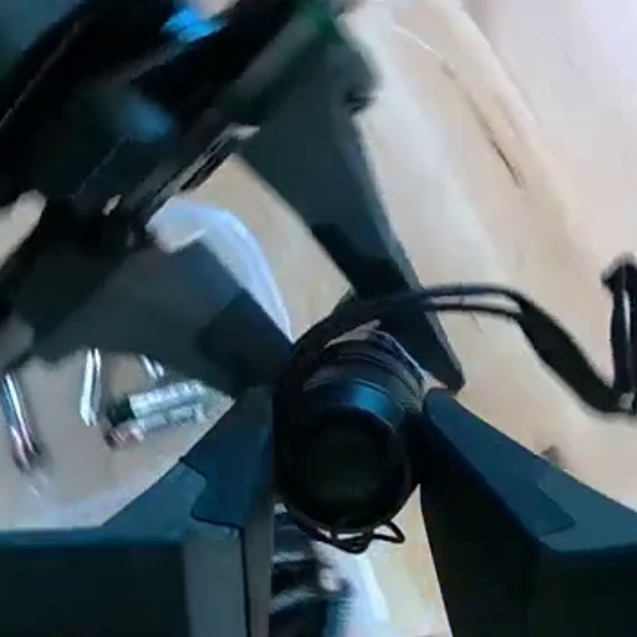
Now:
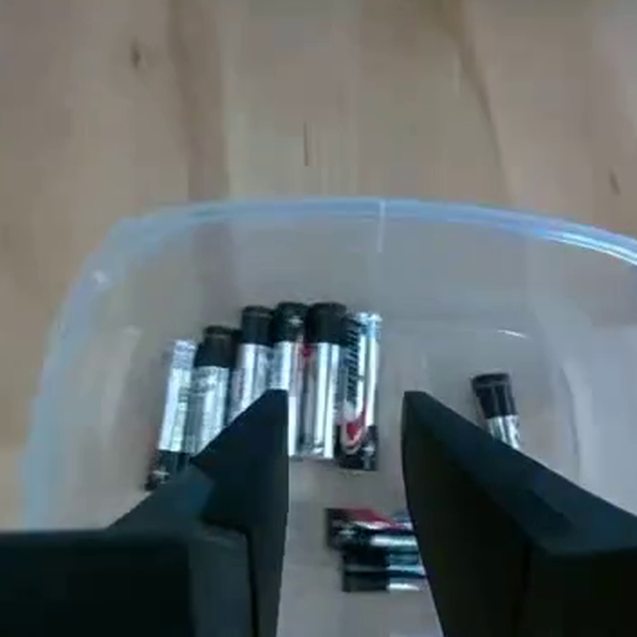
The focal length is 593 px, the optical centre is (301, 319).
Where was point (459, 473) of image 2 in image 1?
on the gripper
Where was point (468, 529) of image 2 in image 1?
on the gripper
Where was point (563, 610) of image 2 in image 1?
on the gripper
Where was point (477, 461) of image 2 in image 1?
on the gripper
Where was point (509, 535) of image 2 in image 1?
on the gripper
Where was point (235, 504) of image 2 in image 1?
on the gripper
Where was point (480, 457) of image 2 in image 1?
on the gripper
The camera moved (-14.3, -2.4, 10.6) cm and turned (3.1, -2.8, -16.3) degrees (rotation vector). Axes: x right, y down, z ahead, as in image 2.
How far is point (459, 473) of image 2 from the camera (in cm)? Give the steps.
Match in image 1: it moves with the camera, so can't triangulate
Estimated depth ≈ 7.6 cm
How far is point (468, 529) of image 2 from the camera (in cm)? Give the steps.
Match in image 1: it moves with the camera, so can't triangulate
Estimated depth ≈ 7.4 cm
